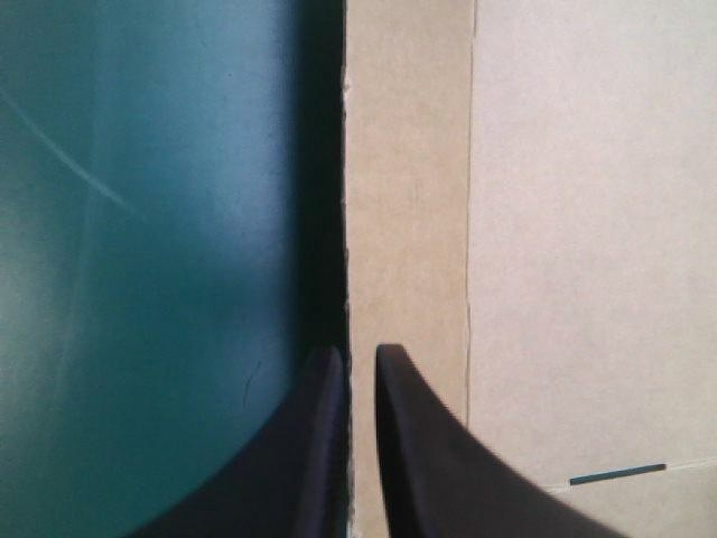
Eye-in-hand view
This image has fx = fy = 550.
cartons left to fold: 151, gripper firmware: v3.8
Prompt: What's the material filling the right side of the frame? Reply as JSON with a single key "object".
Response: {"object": "cardboard"}

Prompt: Before grasping the box at 560,224, does the gripper need to go left?
Response: no

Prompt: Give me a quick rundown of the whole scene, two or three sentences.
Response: Tan cardboard with a long vertical crease fills the right side, and a narrow dark slot shows near its lower right. The left side is a dark blue-green surface with a few light marks. Two dark, blurry gripper fingers point up from the bottom edge.

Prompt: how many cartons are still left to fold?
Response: There are 151 cartons left to fold.

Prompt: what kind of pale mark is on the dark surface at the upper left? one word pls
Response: Streak

